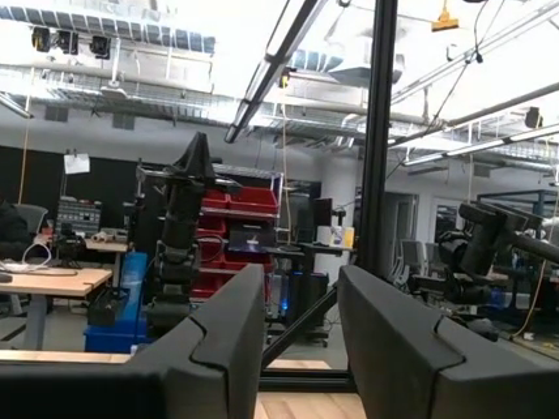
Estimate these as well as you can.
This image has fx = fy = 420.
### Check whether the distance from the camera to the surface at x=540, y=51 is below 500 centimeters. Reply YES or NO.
YES

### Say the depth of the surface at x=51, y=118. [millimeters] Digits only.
4555

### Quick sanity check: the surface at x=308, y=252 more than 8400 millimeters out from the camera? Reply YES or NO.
NO

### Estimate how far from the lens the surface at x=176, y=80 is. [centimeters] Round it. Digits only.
420

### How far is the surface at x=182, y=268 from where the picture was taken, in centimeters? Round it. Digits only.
75

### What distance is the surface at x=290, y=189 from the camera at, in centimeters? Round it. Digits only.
492

